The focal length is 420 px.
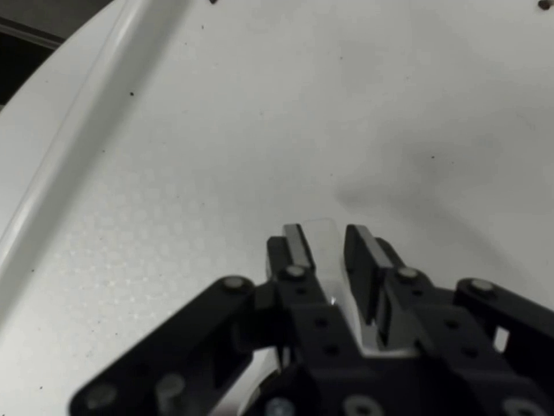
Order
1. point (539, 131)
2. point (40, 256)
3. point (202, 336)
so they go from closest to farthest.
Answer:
point (202, 336)
point (539, 131)
point (40, 256)

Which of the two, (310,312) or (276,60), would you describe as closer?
(310,312)

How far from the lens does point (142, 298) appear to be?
269 millimetres

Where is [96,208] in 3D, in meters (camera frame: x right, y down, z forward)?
(-0.115, 0.000, 0.263)

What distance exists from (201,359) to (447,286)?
0.188 m

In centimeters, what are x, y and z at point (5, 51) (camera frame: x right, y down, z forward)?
(-32.6, -18.9, 48.6)

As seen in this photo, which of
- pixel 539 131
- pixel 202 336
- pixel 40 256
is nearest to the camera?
pixel 202 336

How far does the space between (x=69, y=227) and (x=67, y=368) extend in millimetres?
100

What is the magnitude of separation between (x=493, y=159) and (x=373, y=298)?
137 mm

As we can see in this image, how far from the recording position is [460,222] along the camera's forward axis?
9.51 inches

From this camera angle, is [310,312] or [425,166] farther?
[425,166]

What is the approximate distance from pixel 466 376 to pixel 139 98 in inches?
8.91

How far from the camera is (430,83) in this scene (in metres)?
0.233

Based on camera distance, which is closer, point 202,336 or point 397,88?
point 202,336

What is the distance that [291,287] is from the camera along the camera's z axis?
123 millimetres

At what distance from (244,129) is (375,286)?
13.7 cm

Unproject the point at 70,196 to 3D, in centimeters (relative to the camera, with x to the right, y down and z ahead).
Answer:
(-13.1, -0.7, 25.9)

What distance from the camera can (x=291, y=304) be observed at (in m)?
0.111

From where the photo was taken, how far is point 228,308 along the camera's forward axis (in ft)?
0.359

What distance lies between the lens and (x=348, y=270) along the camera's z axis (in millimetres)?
169

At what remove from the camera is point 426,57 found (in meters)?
0.231

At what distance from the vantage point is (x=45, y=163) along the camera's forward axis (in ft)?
0.772

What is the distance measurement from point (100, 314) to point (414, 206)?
0.209 metres
